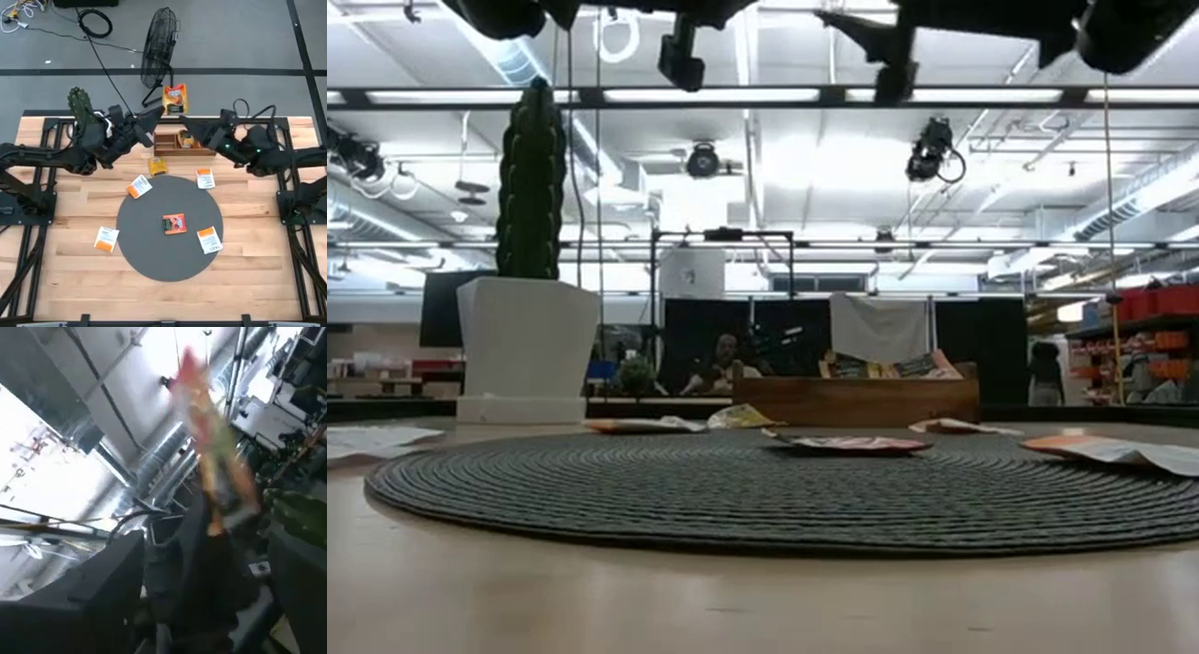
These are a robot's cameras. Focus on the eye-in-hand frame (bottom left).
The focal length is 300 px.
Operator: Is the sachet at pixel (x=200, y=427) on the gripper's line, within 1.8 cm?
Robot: no
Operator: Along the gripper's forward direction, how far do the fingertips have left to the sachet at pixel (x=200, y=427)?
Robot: 3.8 cm
